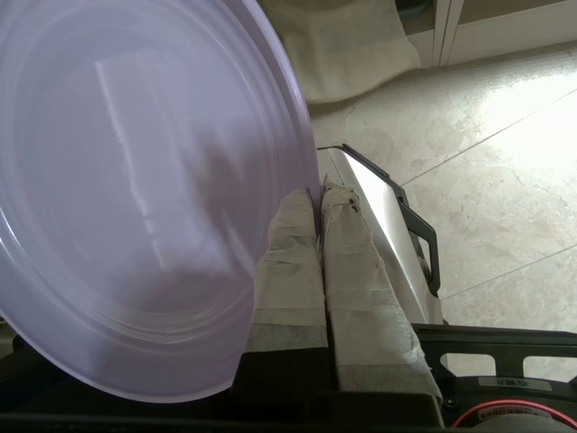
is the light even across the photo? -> no, there's bright glare at the right and darker areas along the bottom
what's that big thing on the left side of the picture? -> it's a round, shiny light purple plastic dish or basin.
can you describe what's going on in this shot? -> two gripper fingers wrapped in worn, pale tape are up against the rim of a round purple plastic container. behind them there's a silver and black object on a pale tiled floor, with a beige cloth and some cabinetry near the top. black robot or gripper hardware runs along the bottom edge.
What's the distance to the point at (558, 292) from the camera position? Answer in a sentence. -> From the lens, the point at (558, 292) is about 96.4 centimetres away.
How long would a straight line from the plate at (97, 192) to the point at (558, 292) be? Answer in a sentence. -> Measured point to point, the plate at (97, 192) and the point at (558, 292) are 110.9 centimetres apart.
